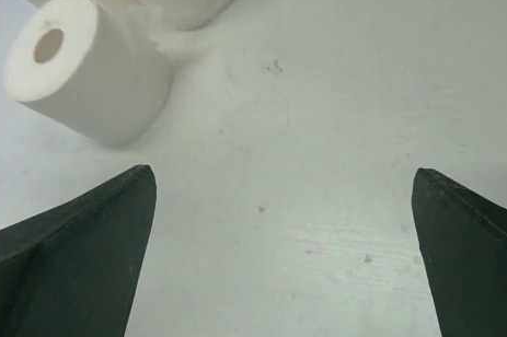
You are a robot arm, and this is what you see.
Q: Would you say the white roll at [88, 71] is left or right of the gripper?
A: Left
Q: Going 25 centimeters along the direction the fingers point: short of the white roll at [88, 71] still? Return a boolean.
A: False
